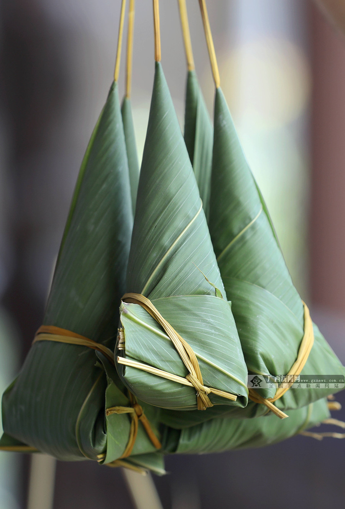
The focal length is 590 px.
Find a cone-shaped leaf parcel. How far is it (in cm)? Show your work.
Location: (176, 276)
Edges: (156, 63), (189, 409)
Size in the image = √((189 - 156)² + (409 - 63)²) = 348 px
Physical size ≈ 16.0 cm
Depth = focal length · physical size / size in the image = 590 · 16.0 / 348 = 27.1 cm
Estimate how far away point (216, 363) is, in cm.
25.3
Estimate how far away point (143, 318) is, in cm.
25.3
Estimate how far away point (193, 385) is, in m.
0.251
